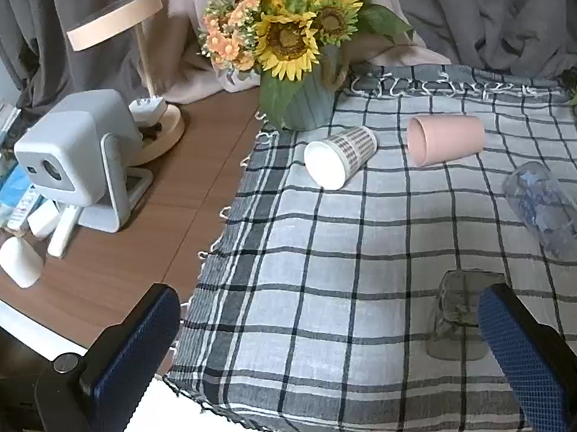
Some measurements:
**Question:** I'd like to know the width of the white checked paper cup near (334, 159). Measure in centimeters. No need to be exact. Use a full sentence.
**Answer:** The width across the white checked paper cup near (334, 159) works out to 6 cm.

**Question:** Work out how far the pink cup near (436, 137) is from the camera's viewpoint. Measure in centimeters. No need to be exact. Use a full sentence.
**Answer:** The depth of the pink cup near (436, 137) is 49 cm.

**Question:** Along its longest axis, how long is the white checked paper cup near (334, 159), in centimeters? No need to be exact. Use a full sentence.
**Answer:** The object referred to as the white checked paper cup near (334, 159) is roughly 11 cm long.

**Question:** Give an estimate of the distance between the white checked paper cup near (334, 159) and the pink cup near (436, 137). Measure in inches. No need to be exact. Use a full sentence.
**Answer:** The Euclidean distance from the white checked paper cup near (334, 159) to the pink cup near (436, 137) measures 6 in.

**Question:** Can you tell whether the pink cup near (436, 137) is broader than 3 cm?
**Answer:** Yes

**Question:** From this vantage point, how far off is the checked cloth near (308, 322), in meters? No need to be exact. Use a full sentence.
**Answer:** The z-distance from the camera to the checked cloth near (308, 322) is 0.37 m.

